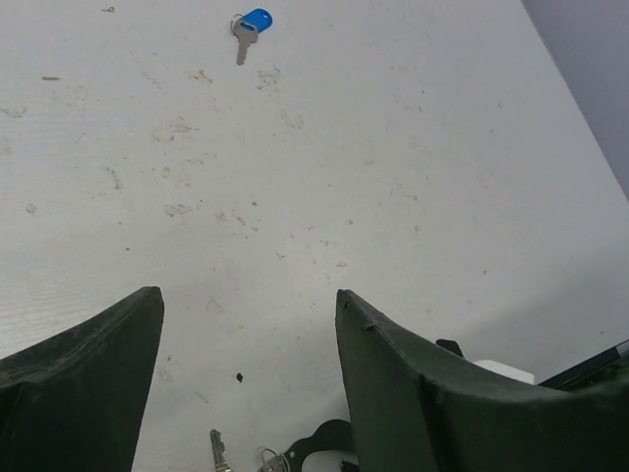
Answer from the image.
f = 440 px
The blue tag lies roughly 15 inches from the fingertips.
